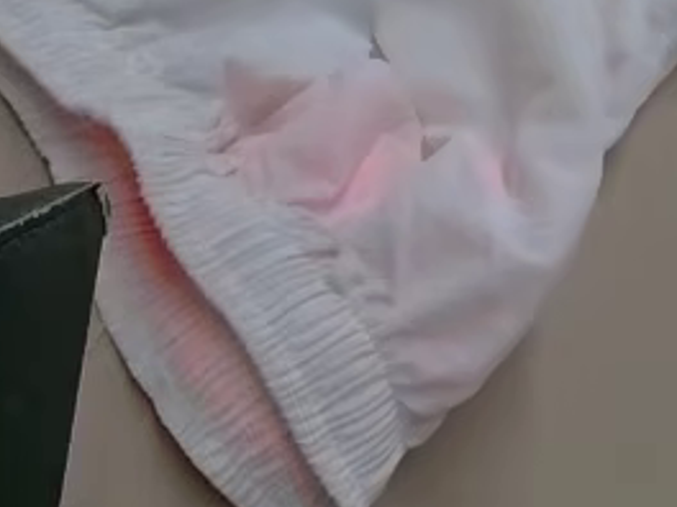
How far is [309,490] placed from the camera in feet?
0.745

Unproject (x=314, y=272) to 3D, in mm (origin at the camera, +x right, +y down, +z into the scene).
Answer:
(-5, 4, 234)

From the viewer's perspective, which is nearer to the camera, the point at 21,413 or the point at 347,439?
the point at 21,413

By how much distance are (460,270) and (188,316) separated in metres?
0.064

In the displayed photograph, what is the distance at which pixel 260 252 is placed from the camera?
0.763 ft

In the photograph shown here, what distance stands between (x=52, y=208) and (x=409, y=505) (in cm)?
17.5

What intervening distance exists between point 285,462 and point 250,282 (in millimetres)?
40

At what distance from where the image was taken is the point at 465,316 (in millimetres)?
239

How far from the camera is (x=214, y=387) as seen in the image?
229 millimetres

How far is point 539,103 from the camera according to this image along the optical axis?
277 millimetres

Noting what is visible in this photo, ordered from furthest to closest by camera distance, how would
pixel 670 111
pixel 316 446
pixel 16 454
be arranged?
pixel 670 111, pixel 316 446, pixel 16 454

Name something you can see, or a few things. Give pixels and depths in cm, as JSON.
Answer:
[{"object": "shorts", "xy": [321, 29], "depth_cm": 27.8}]

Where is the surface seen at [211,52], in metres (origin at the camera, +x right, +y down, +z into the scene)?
(-0.033, -0.053, 0.262)

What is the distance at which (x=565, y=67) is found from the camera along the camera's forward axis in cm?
28.1

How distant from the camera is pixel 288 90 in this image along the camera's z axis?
26.2 cm

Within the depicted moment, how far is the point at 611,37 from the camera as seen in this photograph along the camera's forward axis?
315 millimetres

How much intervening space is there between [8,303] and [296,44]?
0.206 meters

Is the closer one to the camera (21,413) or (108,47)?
(21,413)
